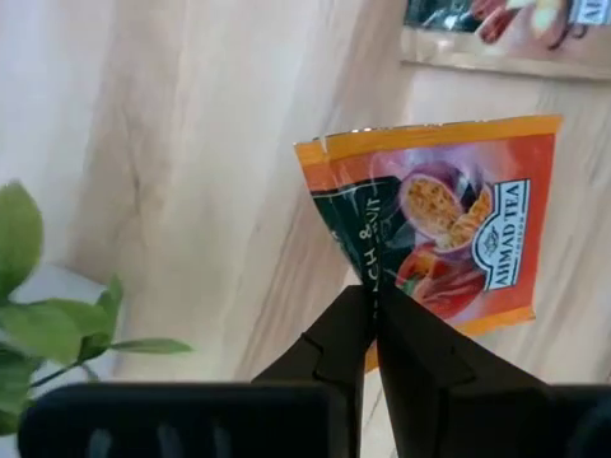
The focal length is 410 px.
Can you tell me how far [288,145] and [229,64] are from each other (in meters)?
0.040

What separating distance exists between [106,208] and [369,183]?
14.2cm

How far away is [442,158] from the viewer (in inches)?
3.89

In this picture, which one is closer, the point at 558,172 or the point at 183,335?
the point at 558,172

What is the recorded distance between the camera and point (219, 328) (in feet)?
0.607

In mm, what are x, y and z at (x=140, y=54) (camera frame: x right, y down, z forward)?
(-68, -73, 176)

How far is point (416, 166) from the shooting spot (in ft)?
0.322

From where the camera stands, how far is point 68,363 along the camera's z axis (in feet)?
0.363

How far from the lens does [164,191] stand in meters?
0.183

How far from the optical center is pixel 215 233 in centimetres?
17.8

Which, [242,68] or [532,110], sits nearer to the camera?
[532,110]

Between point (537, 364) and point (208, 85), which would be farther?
point (208, 85)

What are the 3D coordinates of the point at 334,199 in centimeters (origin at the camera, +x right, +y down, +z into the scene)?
(0.7, -0.7, 9.8)

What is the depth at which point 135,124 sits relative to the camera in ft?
0.596

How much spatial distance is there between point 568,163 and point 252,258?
124 millimetres

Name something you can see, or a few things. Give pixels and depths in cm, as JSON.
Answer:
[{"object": "red-orange tea sachet", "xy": [460, 216], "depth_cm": 10.4}]

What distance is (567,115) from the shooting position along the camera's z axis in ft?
0.435
